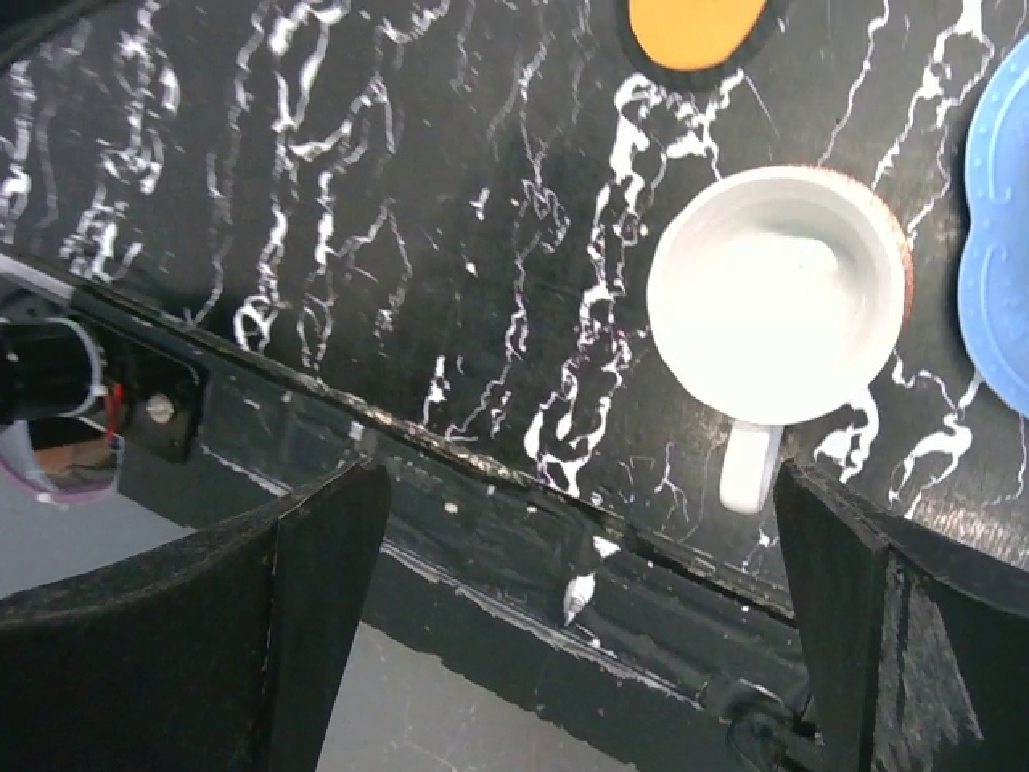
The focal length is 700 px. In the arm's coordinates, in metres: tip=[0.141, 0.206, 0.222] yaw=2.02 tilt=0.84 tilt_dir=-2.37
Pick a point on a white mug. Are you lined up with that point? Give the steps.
White mug: pixel (780, 282)
Where the gripper would land if it went straight down: (733, 391)
Gap right in the picture: about 0.031 m
Gap up in the picture: about 0.047 m
Picture right, in the arm's axes = (cos(yaw), sin(yaw)) = (cos(2.02), sin(2.02)) = (-0.434, 0.901)
Picture up, in the arm's axes = (-sin(yaw), cos(yaw)) = (-0.901, -0.434)
Move = gap right * picture right + gap up * picture up = 0.031 * (-0.434, 0.901) + 0.047 * (-0.901, -0.434) = (-0.056, 0.008) m
Target = tip + move = (0.141, 0.206) + (-0.056, 0.008) = (0.085, 0.214) m
Length of the move = sqrt((-0.056)^2 + 0.008^2) = 0.057 m
Lined up (within 0.02 m)? 0.057 >= 0.02, so no
